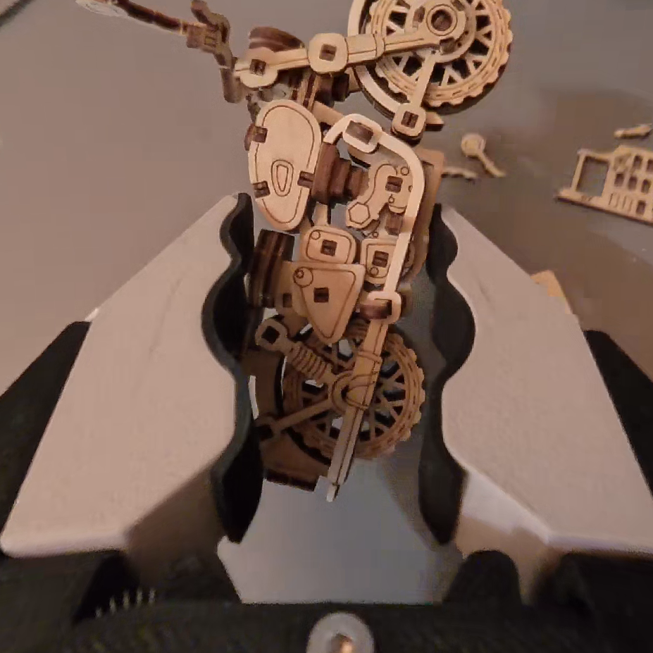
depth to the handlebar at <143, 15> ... 11 cm
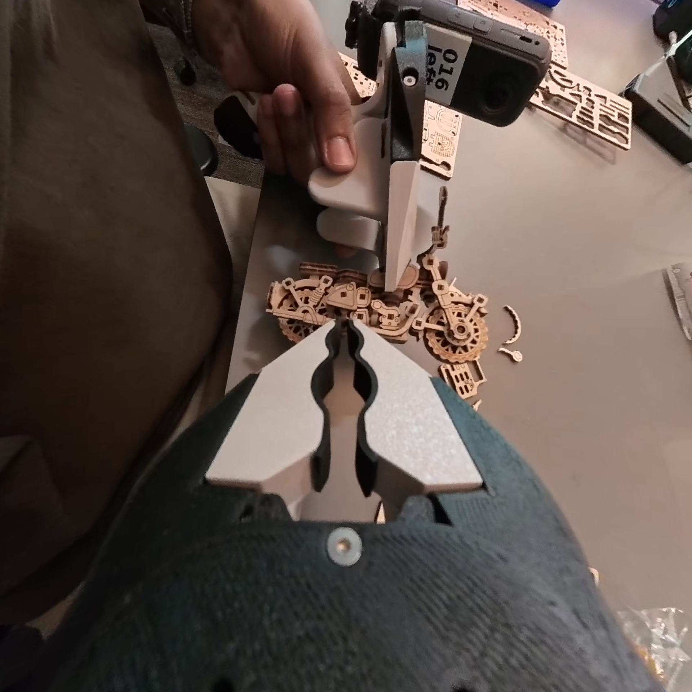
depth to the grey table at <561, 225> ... 30 cm
